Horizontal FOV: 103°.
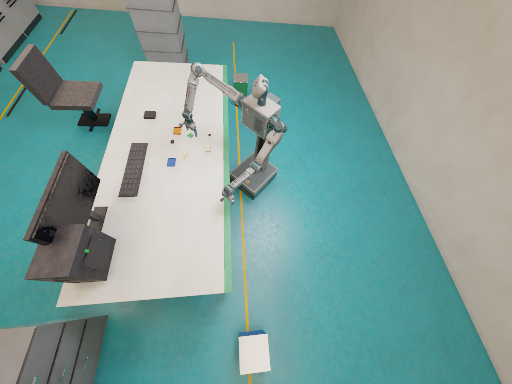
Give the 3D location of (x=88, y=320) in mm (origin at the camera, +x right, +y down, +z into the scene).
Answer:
(-1482, 1137, 1789)

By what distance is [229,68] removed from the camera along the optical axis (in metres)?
4.099

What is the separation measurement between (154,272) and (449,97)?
3843mm

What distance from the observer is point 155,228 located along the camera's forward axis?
5.723 feet

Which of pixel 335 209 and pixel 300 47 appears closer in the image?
pixel 335 209

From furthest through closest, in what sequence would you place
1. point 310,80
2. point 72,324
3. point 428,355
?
point 310,80
point 428,355
point 72,324

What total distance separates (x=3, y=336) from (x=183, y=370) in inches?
53.84

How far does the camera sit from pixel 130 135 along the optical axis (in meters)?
2.164

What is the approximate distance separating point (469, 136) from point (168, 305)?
12.774 ft

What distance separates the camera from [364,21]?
4097 mm

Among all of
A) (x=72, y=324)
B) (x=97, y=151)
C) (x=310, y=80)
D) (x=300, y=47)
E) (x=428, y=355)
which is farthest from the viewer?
(x=300, y=47)

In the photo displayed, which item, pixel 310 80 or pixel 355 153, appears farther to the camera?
pixel 310 80

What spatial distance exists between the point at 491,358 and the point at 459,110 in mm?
2813

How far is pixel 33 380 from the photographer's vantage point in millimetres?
1254

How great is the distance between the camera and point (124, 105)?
234.8 cm

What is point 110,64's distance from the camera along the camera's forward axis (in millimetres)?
3815

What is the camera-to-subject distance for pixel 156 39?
3.217m

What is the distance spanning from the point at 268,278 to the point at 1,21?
6.160 m

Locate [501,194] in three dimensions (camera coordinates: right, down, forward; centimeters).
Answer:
(253.3, 2.6, 208.7)

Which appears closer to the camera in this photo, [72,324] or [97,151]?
[72,324]

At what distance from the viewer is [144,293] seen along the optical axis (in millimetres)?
1519

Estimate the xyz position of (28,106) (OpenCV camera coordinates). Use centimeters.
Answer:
(-358.3, -134.6, 318.5)

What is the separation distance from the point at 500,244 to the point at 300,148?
2.521m
